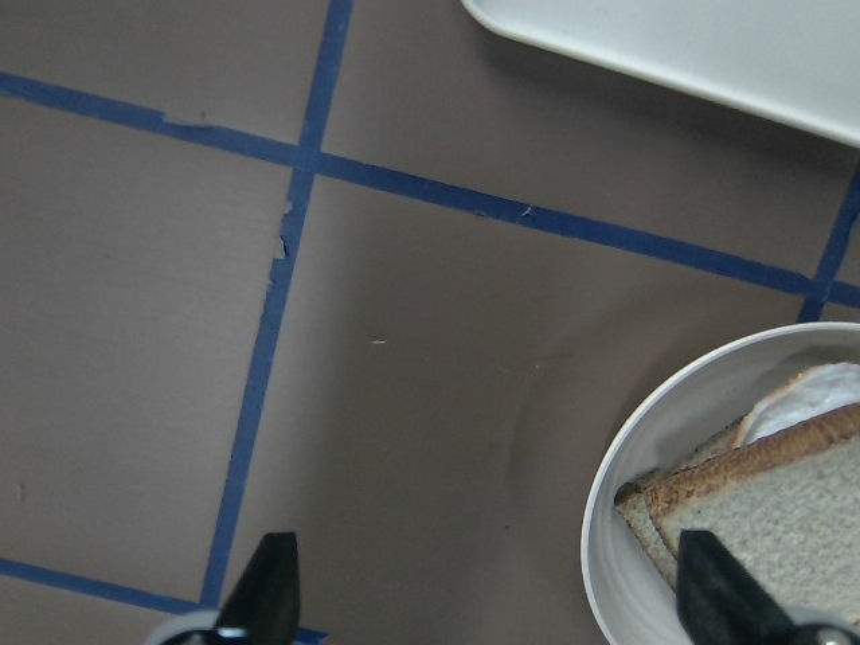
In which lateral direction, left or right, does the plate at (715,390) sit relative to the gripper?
From the hand's current position, the plate at (715,390) is to the right.
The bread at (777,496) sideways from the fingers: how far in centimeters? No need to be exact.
Lining my fingers up with the bread at (777,496) takes a sideways move of 13 cm right.
